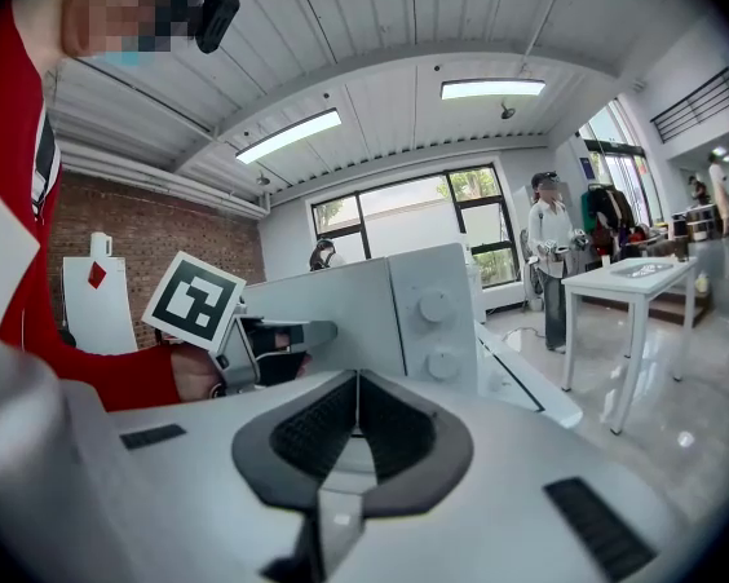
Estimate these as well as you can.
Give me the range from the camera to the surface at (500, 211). 2.88 m
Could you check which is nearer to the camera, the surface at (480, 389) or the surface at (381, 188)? The surface at (480, 389)
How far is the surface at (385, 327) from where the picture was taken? 0.26 m
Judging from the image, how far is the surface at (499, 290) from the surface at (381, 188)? 2.63 m
